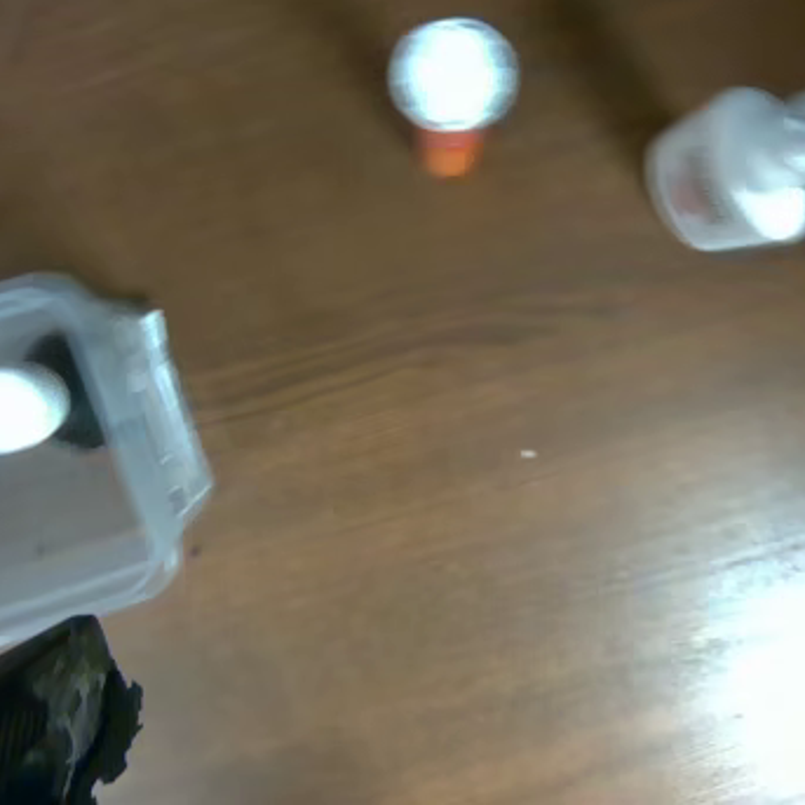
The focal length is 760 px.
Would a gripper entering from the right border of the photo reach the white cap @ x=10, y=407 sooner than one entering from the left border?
No
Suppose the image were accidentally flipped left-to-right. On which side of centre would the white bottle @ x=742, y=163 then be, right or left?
Left
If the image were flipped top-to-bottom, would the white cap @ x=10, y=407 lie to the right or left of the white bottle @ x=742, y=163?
Left
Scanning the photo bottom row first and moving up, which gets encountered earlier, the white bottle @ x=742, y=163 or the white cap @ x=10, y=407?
The white cap
